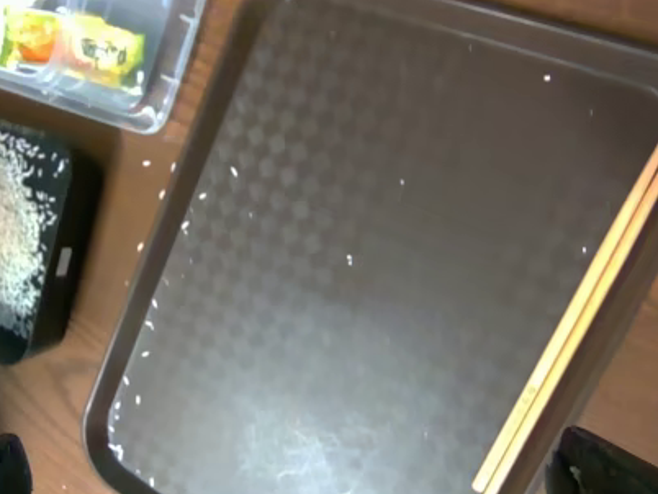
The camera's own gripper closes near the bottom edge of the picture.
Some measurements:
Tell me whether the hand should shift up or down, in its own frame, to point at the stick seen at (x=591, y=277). down
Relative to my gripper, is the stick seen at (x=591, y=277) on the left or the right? right
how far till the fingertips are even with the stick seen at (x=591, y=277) 0.205 m
